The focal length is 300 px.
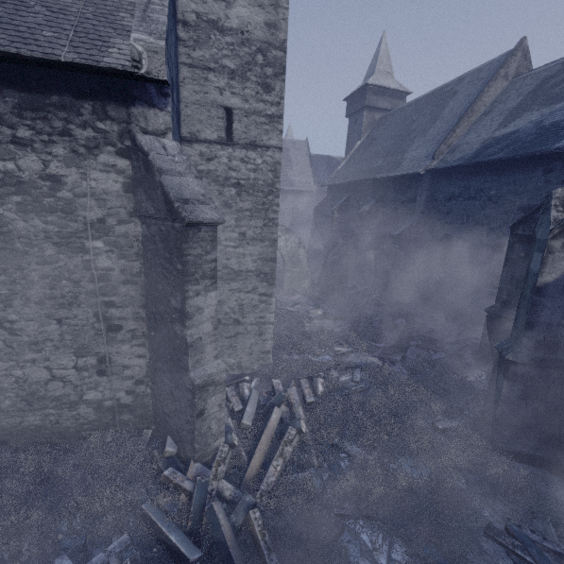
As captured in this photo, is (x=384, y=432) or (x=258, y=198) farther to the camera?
(x=258, y=198)

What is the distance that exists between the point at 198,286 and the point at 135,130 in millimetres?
2836

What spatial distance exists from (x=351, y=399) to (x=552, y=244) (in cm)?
540

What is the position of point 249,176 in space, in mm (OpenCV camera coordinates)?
(-842, -2766, 7961)

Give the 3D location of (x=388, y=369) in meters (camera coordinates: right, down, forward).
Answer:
(3.26, 2.69, 9.20)

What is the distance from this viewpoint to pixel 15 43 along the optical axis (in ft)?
13.5

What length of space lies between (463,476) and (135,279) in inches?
286

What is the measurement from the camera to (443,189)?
14.9m

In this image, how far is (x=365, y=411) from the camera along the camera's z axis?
726cm

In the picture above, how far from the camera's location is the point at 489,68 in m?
16.2

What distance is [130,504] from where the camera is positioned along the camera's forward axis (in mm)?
4977

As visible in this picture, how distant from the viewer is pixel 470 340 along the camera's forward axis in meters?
11.0

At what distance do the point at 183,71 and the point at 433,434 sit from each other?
992 centimetres

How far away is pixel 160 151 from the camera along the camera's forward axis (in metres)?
4.80

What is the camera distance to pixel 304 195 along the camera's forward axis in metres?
35.8

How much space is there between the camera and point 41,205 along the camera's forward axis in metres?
5.00

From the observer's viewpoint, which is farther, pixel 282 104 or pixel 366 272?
pixel 366 272

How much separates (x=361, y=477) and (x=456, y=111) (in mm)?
18561

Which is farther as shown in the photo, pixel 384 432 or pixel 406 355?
pixel 406 355

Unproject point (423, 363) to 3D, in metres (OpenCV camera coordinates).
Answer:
(4.68, 2.69, 9.93)

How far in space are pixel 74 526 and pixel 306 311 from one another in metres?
11.9

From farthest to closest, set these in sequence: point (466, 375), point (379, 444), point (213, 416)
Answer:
point (466, 375) > point (379, 444) > point (213, 416)

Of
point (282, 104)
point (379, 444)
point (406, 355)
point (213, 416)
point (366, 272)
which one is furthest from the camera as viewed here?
point (366, 272)
